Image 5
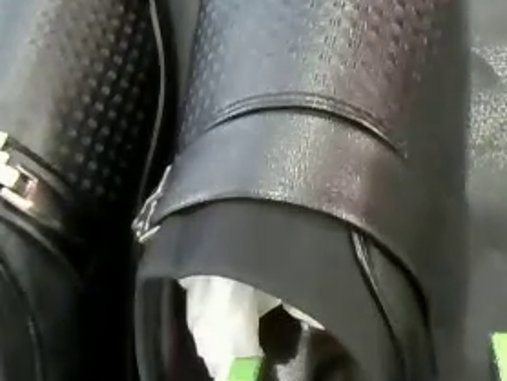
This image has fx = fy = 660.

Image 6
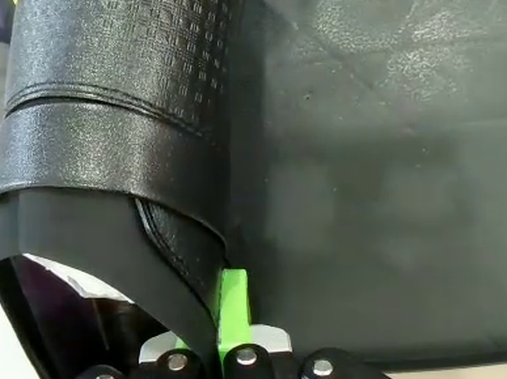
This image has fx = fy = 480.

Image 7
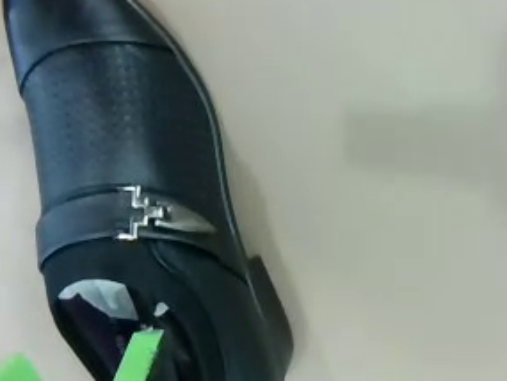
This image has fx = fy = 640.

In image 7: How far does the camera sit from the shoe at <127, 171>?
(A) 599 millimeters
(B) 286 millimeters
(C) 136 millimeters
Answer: B
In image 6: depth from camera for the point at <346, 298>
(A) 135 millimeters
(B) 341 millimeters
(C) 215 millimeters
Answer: C
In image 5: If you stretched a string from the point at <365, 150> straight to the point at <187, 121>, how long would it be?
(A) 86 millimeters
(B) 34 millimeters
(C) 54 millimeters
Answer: C
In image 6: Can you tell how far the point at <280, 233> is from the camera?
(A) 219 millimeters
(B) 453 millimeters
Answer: A
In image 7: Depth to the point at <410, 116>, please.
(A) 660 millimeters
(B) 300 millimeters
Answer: B
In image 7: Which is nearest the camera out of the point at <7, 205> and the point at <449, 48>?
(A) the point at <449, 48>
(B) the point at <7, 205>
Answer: A
